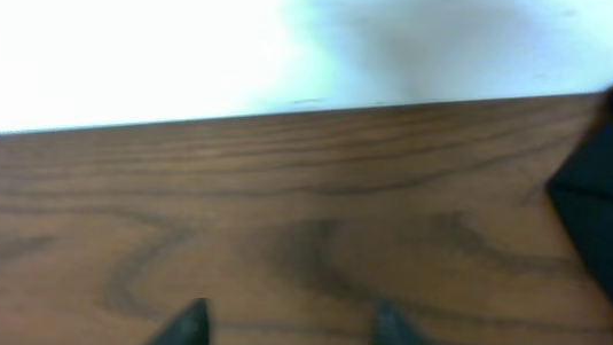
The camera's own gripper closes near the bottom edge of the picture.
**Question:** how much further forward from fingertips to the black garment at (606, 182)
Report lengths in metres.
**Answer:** 0.095 m

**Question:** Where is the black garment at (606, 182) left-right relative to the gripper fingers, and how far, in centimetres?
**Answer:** right by 15.4 cm

